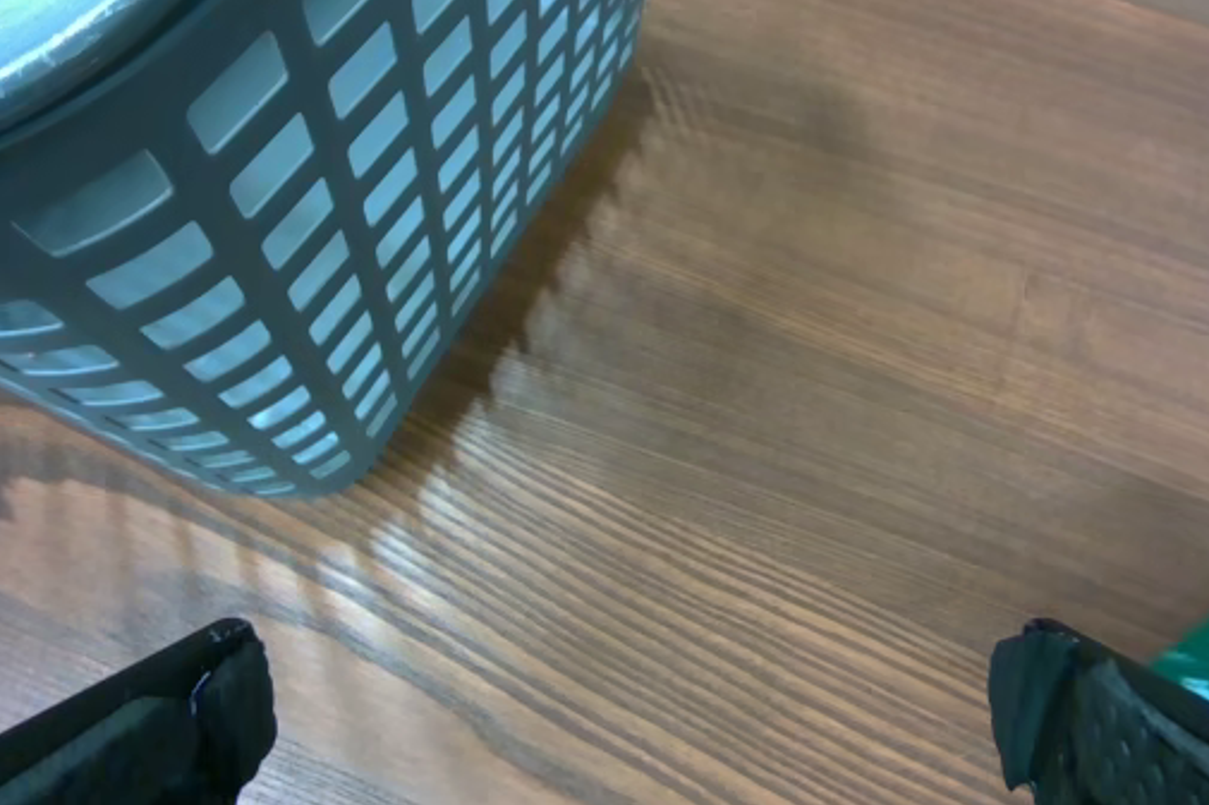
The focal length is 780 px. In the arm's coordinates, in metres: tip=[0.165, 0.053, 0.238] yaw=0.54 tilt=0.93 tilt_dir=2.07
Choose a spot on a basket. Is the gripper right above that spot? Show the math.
Basket: at (202, 212)
Spot straight below the gripper: (602, 745)
Offset right in the picture ~ -0.094 m
Offset up in the picture ~ 0.095 m
Picture right, in the arm's axes = (cos(yaw), sin(yaw)) = (cos(0.54), sin(0.54)) = (0.858, 0.514)
Picture up, in the arm's axes = (-sin(yaw), cos(yaw)) = (-0.514, 0.858)
Move = offset right * picture right + offset up * picture up = -0.094 * (0.858, 0.514) + 0.095 * (-0.514, 0.858) = (-0.129, 0.033) m
Goal = tip + move = (0.165, 0.053) + (-0.129, 0.033) = (0.036, 0.086) m
Distance to move = sqrt((-0.129)**2 + 0.033**2) = 0.133 m
Lined up (within 0.02 m)? 0.133 >= 0.02, so no
